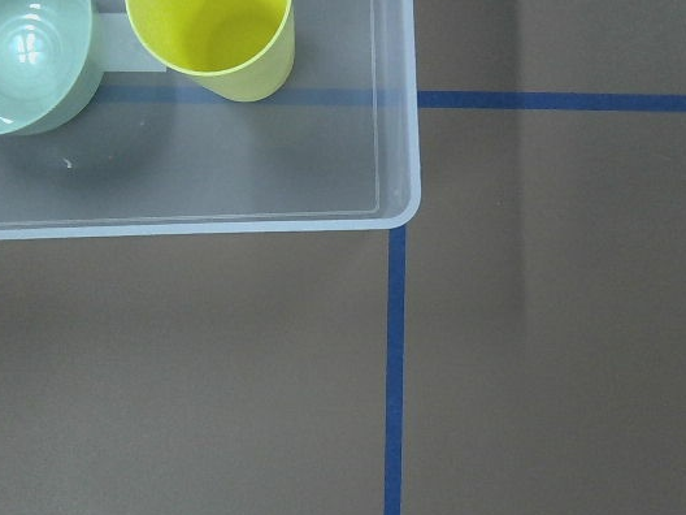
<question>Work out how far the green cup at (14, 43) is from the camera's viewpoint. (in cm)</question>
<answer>36.7 cm</answer>
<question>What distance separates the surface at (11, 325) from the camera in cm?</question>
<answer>36.3 cm</answer>
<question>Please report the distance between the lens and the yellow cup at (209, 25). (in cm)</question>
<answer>35.2 cm</answer>
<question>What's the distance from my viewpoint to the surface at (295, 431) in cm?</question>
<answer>35.6 cm</answer>
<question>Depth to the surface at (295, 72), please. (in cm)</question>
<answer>36.0 cm</answer>
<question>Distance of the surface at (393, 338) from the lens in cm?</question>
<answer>35.5 cm</answer>
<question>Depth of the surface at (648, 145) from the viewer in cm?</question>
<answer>35.2 cm</answer>
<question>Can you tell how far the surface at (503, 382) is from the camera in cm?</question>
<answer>35.2 cm</answer>
